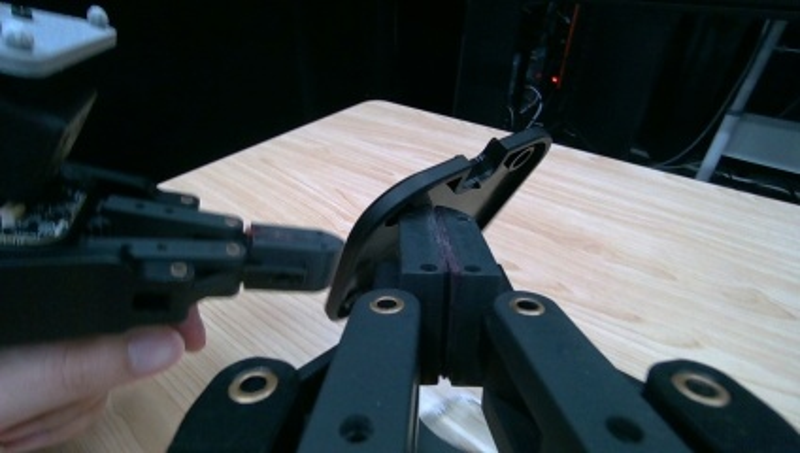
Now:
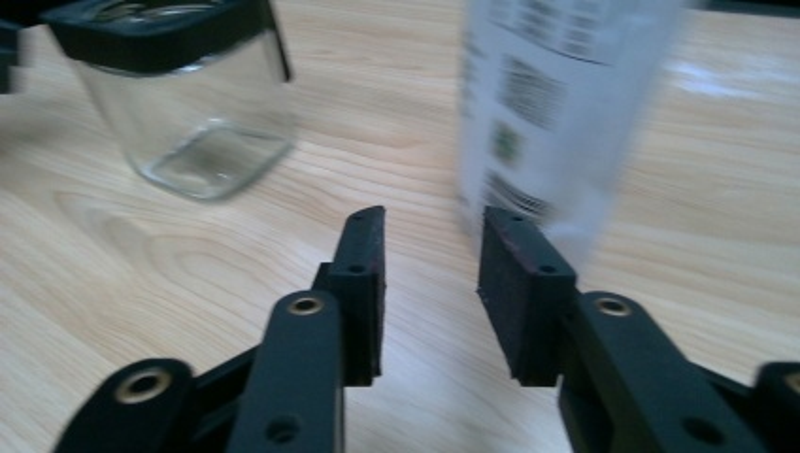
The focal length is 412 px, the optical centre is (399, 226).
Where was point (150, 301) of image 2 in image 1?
out of view
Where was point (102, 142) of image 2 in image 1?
hidden
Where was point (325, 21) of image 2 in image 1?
hidden
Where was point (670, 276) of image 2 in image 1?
out of view
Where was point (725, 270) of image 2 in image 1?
out of view
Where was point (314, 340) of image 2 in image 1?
on the gripper
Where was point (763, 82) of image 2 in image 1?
out of view
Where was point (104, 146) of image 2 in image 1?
hidden
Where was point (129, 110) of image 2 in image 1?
out of view
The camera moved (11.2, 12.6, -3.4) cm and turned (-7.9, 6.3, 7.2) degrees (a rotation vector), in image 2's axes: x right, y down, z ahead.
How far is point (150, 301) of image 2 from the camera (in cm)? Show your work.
Match in image 1: out of view, so can't triangulate
Depth ≈ 16.0 cm
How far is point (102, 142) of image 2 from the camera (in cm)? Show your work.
Match in image 1: hidden, so can't triangulate
Depth ≈ 25.1 cm
